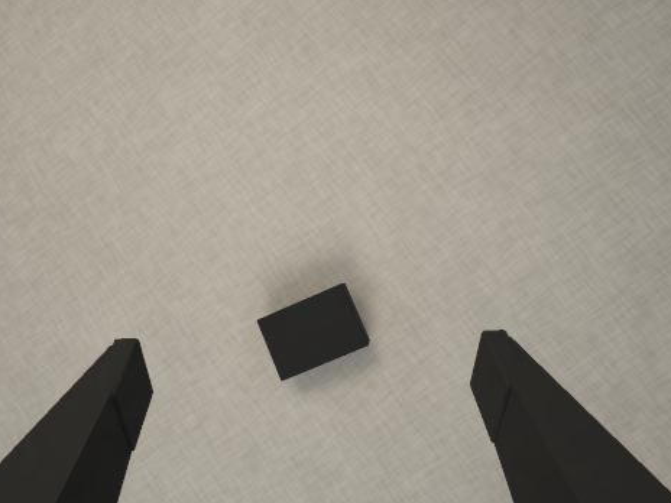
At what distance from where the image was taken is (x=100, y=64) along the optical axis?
404 millimetres

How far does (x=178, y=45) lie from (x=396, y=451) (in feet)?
1.200

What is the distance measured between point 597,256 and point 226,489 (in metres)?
0.325

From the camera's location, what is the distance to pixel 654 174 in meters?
0.353

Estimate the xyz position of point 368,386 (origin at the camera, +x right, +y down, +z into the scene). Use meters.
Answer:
(0.024, 0.101, 0.365)

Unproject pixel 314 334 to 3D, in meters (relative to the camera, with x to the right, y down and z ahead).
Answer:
(-0.015, 0.059, 0.340)

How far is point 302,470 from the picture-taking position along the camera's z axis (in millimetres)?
367

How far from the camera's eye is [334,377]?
1.209 feet

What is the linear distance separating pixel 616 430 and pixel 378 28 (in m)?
0.339

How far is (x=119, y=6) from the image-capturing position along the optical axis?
1.331 ft

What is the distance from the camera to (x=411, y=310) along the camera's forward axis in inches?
14.38

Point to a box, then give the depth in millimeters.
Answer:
(313,331), 341 millimeters

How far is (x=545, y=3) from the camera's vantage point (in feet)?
1.207

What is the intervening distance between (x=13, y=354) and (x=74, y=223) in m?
0.123

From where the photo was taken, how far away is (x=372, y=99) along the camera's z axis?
1.239ft
